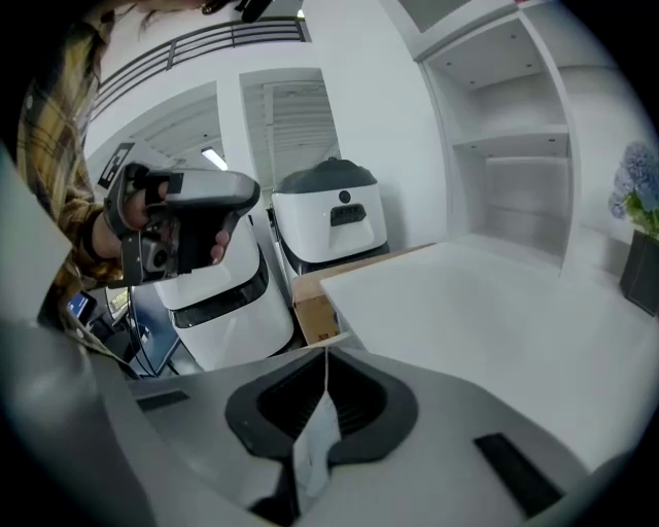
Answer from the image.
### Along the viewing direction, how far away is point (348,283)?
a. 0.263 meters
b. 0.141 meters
a

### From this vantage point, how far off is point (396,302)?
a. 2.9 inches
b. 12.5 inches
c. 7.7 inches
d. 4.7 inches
c

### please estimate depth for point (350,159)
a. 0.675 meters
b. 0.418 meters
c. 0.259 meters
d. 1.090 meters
d

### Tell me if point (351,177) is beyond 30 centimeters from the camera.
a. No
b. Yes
b

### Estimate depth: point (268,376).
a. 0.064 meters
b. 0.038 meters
a

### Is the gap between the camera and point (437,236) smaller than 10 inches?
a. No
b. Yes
a

